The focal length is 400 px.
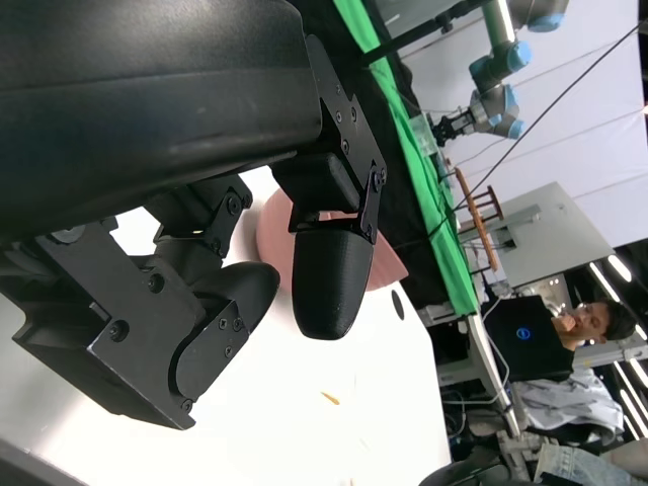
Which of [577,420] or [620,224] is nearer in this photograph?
[577,420]

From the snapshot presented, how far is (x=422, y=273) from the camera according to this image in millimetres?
1217

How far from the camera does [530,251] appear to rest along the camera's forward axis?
1667 millimetres

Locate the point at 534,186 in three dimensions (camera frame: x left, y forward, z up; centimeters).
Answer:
(-125.2, 244.6, 34.5)

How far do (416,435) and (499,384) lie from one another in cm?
103.9

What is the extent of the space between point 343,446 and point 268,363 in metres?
0.130

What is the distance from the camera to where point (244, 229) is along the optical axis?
36.0 cm

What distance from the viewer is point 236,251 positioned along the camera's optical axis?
13.15 inches

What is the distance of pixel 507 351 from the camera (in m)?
1.627

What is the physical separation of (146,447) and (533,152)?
2.560 metres

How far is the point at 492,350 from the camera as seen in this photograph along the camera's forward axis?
1.624 metres

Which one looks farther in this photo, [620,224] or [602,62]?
[620,224]

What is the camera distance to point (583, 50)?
198.7 cm

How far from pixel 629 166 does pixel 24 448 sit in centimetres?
291.9

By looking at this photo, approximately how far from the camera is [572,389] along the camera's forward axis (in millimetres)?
2182

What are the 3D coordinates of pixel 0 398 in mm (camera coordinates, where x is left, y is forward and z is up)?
(125, 151, -59)

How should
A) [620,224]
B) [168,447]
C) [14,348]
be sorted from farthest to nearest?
[620,224] → [168,447] → [14,348]

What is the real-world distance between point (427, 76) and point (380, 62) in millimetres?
1103

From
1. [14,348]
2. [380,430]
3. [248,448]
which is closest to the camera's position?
[14,348]

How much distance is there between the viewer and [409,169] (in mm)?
1021

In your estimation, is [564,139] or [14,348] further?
[564,139]

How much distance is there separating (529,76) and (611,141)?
64.9 cm

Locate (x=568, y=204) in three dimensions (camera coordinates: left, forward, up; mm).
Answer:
(-1011, 1686, 165)
